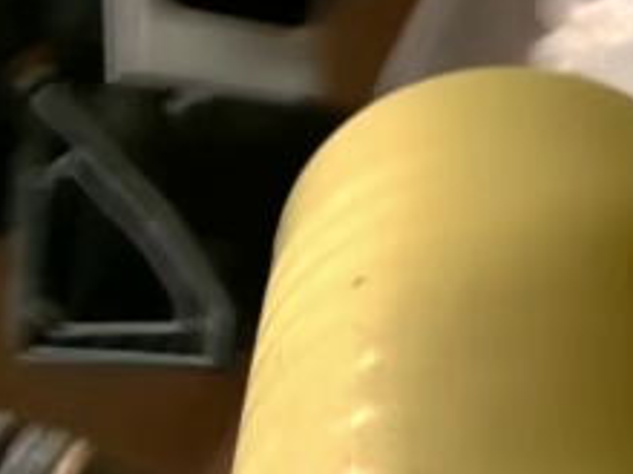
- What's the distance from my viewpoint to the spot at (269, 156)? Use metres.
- about 0.241 m
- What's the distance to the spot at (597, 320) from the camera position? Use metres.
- about 0.086 m
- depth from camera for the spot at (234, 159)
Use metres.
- about 0.239 m
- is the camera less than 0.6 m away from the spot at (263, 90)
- yep
